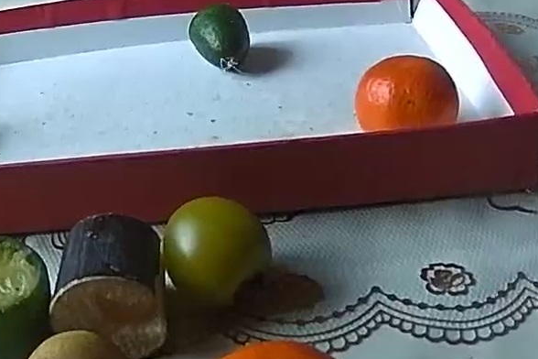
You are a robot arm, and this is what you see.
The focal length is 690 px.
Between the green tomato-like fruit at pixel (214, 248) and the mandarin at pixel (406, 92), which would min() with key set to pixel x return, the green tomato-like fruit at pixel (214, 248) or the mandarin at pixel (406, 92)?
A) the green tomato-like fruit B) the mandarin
A)
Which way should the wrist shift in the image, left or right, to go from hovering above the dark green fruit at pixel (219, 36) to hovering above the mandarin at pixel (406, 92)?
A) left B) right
B)
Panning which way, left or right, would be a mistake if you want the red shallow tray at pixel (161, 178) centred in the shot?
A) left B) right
B)
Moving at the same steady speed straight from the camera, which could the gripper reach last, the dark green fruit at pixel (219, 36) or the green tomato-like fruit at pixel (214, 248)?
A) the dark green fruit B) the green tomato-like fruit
A)
